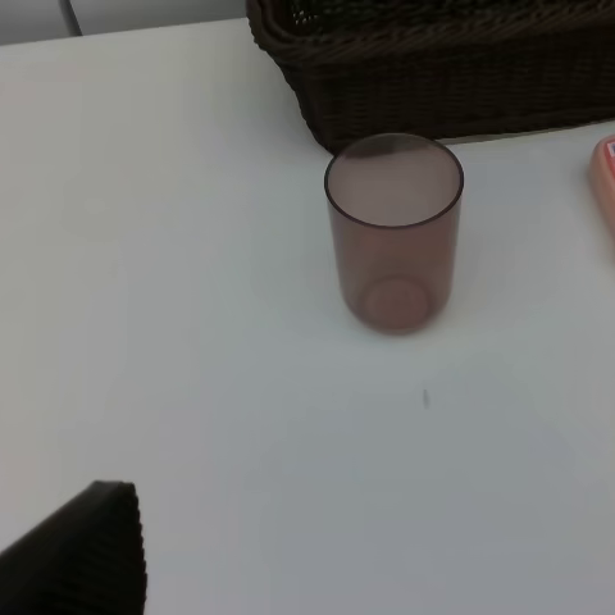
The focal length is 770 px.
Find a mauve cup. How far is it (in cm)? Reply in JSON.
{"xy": [393, 186], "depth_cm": 41.0}
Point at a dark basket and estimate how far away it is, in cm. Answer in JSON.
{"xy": [436, 69], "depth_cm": 46.8}
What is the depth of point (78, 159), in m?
0.53
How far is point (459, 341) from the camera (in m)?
0.43
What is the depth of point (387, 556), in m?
0.36
